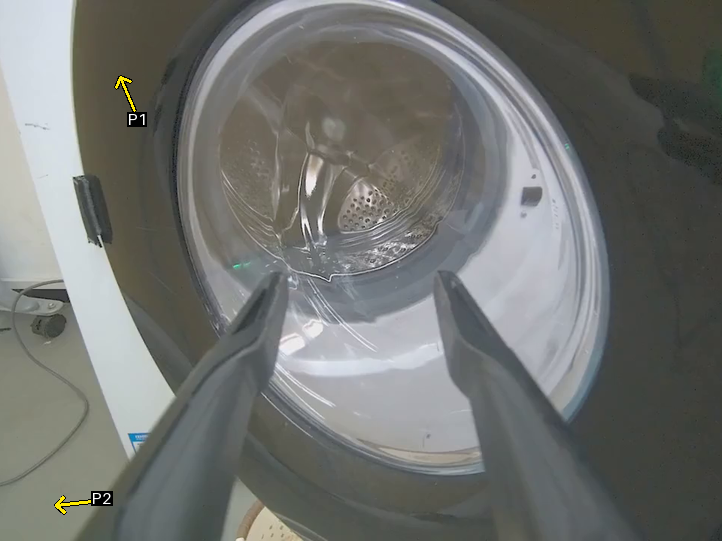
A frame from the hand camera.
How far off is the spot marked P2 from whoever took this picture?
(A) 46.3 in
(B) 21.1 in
B

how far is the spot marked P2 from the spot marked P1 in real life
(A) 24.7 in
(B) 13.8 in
A

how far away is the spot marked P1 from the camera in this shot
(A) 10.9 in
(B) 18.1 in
A

